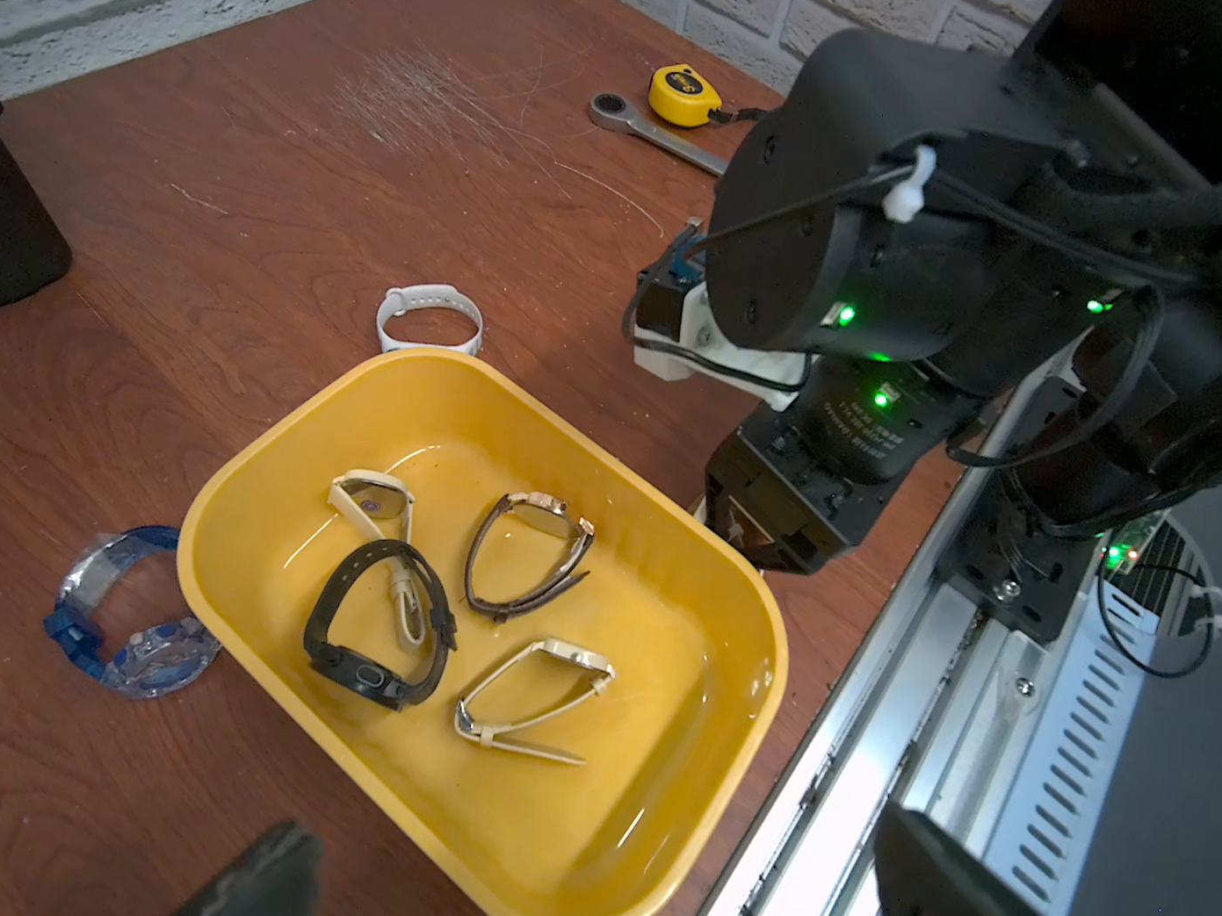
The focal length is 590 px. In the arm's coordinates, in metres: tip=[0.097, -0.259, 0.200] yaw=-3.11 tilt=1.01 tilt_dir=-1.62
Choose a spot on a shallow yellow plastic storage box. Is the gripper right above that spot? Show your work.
Shallow yellow plastic storage box: pixel (566, 847)
Where the gripper would land: (552, 854)
Error right in the picture ≈ 0.006 m
Error up in the picture ≈ 0.003 m
Picture right, in the arm's axes = (cos(yaw), sin(yaw)) = (cos(-3.11), sin(-3.11)) = (-1.000, -0.032)
Picture up, in the arm's axes = (-sin(yaw), cos(yaw)) = (0.032, -1.000)
Move = error right · picture right + error up · picture up = 0.006 · (-1.000, -0.032) + 0.003 · (0.032, -1.000) = (-0.006, -0.003) m
Target = tip + move = (0.097, -0.259) + (-0.006, -0.003) = (0.091, -0.262) m
Distance to move = √((-0.006)² + (-0.003)²) = 0.007 m
Lined up (within 0.02 m)? 0.007 < 0.02, so yes
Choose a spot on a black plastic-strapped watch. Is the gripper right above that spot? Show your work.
Black plastic-strapped watch: pixel (355, 671)
Where the gripper would land: (552, 854)
Error right in the picture ≈ -0.093 m
Error up in the picture ≈ 0.068 m
Picture right, in the arm's axes = (cos(yaw), sin(yaw)) = (cos(-3.11), sin(-3.11)) = (-1.000, -0.032)
Picture up, in the arm's axes = (-sin(yaw), cos(yaw)) = (0.032, -1.000)
Move = error right · picture right + error up · picture up = -0.093 · (-1.000, -0.032) + 0.068 · (0.032, -1.000) = (0.095, -0.065) m
Target = tip + move = (0.097, -0.259) + (0.095, -0.065) = (0.192, -0.324) m
Distance to move = √(0.095² + (-0.065)²) = 0.115 m
Lined up (within 0.02 m)? 0.115 ≥ 0.02, so no
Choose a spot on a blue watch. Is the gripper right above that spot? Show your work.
Blue watch: pixel (168, 652)
Where the gripper would land: (552, 854)
Error right in the picture ≈ -0.169 m
Error up in the picture ≈ 0.071 m
Picture right, in the arm's axes = (cos(yaw), sin(yaw)) = (cos(-3.11), sin(-3.11)) = (-1.000, -0.032)
Picture up, in the arm's axes = (-sin(yaw), cos(yaw)) = (0.032, -1.000)
Move = error right · picture right + error up · picture up = -0.169 · (-1.000, -0.032) + 0.071 · (0.032, -1.000) = (0.171, -0.066) m
Target = tip + move = (0.097, -0.259) + (0.171, -0.066) = (0.268, -0.325) m
Distance to move = √(0.171² + (-0.066)²) = 0.183 m
Lined up (within 0.02 m)? 0.183 ≥ 0.02, so no
